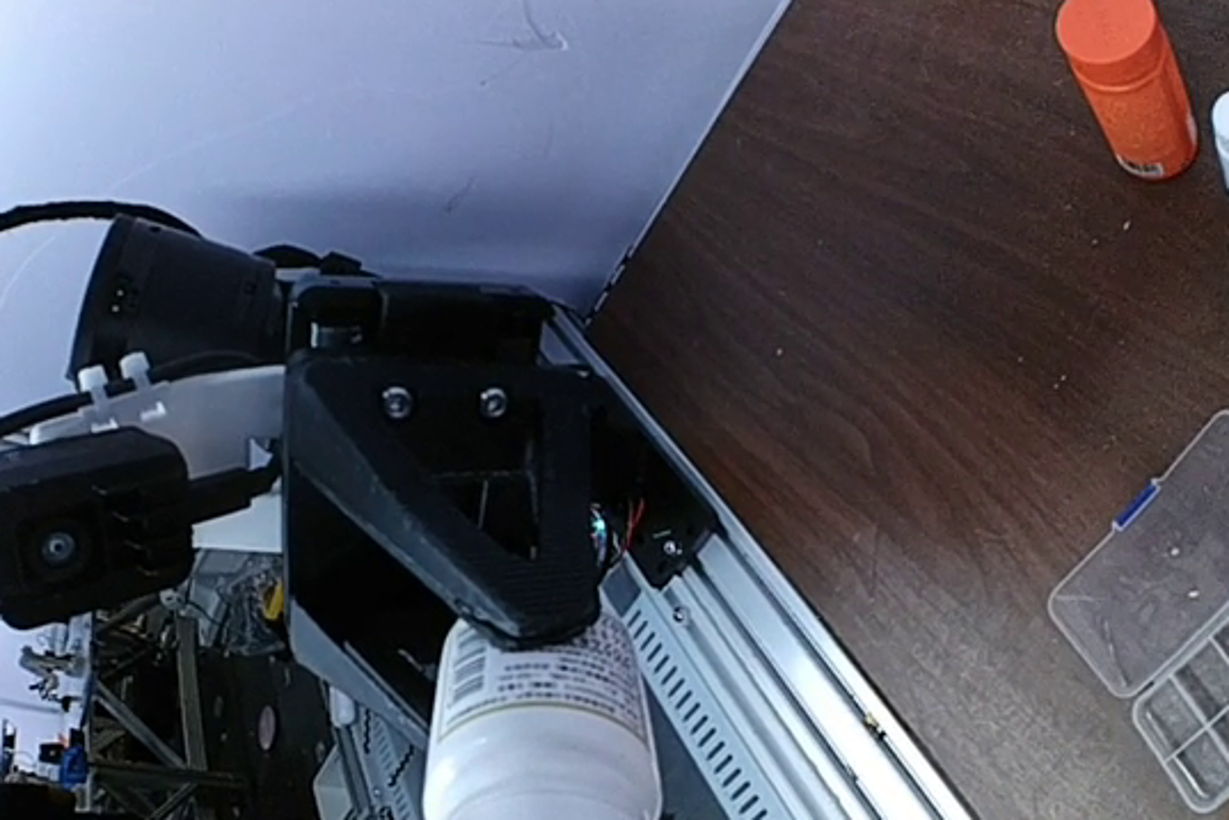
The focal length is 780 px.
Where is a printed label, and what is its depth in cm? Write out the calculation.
Position in the image: (591, 672)
Edge pixels: (448, 673), (640, 678)
Apparent span = sqrt((640 - 448)**2 + (678 - 673)**2) = 192 px
True span ~ 2.9 cm
Depth = focal length * true span / apparent span = 780 * 2.9 / 192 = 11.8 cm
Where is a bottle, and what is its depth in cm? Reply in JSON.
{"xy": [1108, 28], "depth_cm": 24.4}
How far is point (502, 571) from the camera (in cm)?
12.0
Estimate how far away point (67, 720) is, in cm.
308.3
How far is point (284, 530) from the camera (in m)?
0.173
